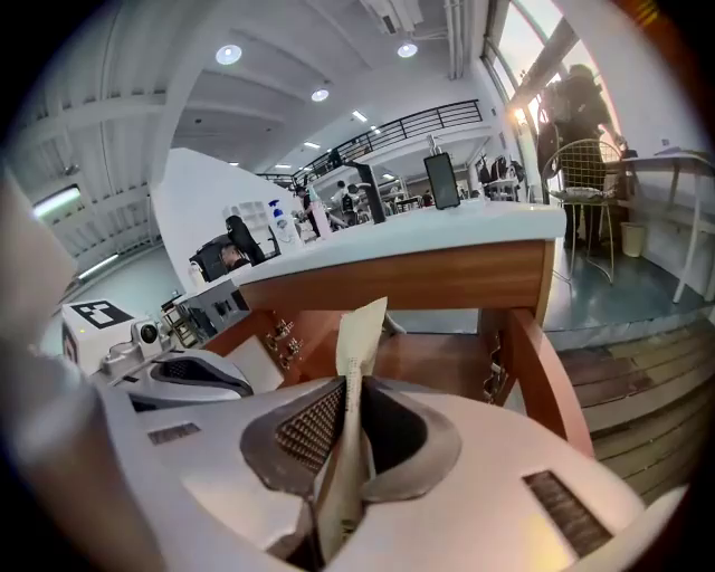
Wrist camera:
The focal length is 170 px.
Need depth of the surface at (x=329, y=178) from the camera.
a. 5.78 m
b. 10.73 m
a
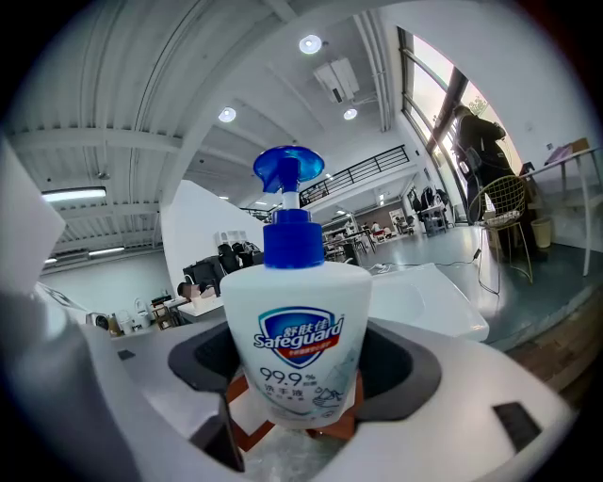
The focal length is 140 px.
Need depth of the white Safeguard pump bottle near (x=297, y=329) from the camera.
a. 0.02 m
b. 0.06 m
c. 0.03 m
b
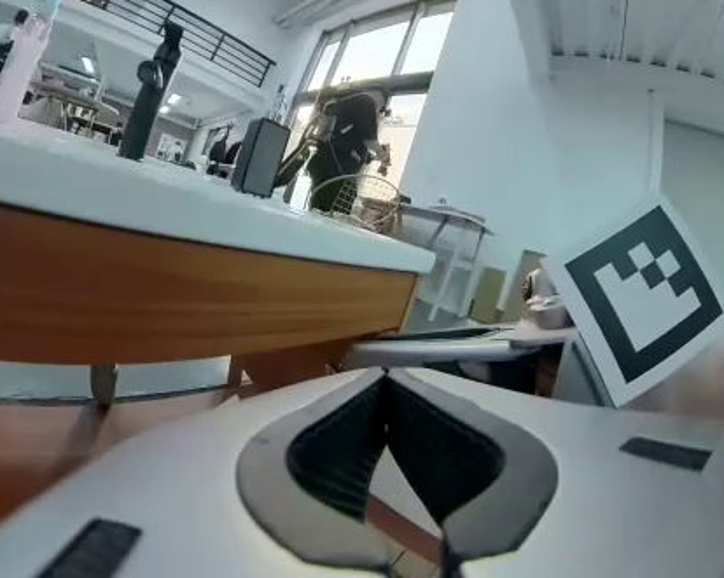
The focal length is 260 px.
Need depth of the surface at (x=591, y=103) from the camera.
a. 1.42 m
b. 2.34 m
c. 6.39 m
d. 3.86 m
a
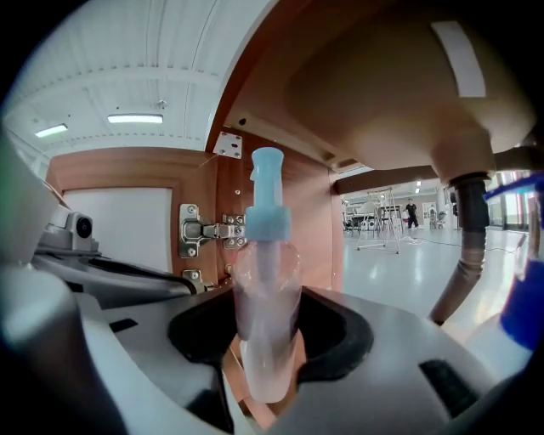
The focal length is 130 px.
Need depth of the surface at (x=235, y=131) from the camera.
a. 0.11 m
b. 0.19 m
b
